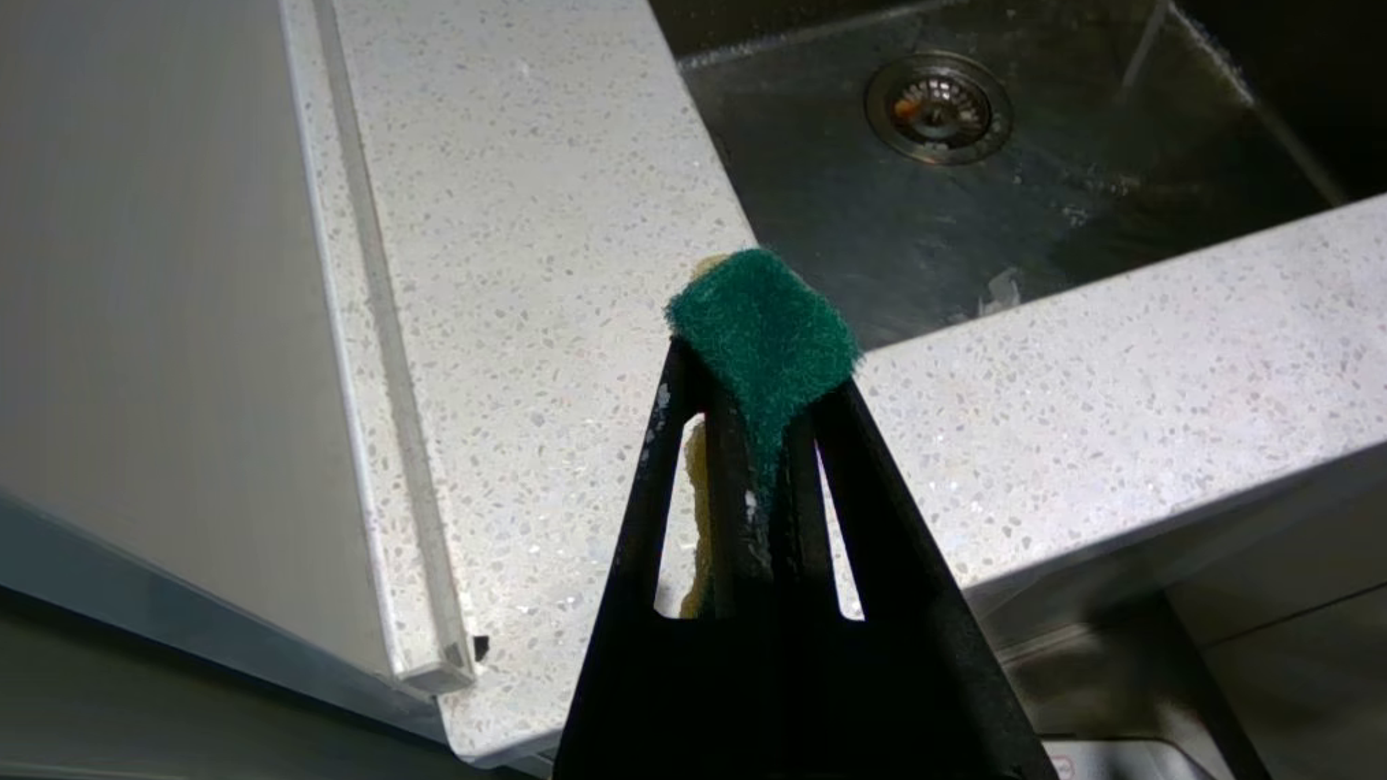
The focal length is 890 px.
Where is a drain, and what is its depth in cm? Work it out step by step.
Location: (936, 99)
Endpoints: (866, 108), (1010, 108)
Span in pixels = 1010 - 866 = 144 px
Physical span ≈ 11.7 cm
Distance = focal length * physical span / span in pixels = 890 * 11.7 / 144 = 72.3 cm
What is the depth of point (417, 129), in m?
0.421
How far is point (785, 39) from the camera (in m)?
0.739
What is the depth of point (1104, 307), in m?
0.357
